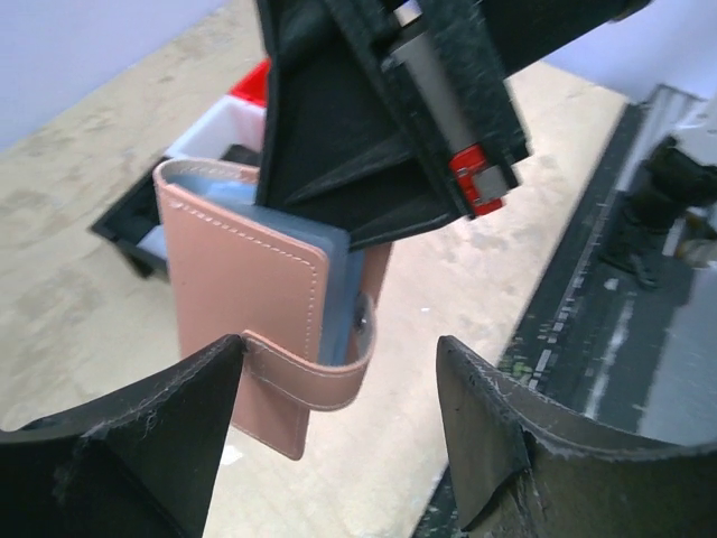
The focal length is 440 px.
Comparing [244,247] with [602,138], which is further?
[602,138]

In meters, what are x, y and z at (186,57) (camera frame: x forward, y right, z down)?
(0.711, -0.293, -0.354)

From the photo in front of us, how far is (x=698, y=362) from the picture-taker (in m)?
0.476

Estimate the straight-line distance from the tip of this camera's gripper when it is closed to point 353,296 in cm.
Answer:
2.4

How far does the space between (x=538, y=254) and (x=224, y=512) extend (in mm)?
449

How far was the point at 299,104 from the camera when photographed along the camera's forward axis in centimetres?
12.0

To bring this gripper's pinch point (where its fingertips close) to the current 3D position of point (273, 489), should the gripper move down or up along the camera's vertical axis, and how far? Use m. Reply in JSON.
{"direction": "down", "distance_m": 0.176}

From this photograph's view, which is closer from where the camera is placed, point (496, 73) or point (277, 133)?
point (496, 73)

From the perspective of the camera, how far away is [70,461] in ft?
0.200

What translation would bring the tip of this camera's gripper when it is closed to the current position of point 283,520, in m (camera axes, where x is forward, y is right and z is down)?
(0.243, -0.064, 0.199)

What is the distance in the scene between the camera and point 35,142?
23.71 inches

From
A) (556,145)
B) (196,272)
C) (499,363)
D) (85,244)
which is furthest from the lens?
(556,145)

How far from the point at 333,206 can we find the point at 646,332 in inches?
19.37

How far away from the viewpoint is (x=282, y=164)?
0.133 metres

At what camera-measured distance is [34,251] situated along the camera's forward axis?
51.6 cm

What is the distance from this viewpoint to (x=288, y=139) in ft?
0.417

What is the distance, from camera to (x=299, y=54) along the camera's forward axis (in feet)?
0.348

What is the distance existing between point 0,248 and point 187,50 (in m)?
0.421

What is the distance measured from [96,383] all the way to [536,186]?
1.925ft

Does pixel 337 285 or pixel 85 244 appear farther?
pixel 85 244

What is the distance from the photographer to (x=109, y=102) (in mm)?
649

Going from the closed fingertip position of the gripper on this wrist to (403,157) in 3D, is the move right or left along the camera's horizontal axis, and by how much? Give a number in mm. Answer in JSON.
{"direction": "right", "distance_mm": 19}

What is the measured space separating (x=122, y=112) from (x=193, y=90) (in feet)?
0.355

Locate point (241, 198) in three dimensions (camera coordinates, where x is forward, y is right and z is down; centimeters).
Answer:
(14.8, -4.2, -2.5)

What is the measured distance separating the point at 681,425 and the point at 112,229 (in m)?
0.629

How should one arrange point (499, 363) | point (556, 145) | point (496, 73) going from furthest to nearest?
1. point (556, 145)
2. point (499, 363)
3. point (496, 73)

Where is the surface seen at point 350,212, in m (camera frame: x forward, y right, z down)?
(0.142, -0.005, -0.020)
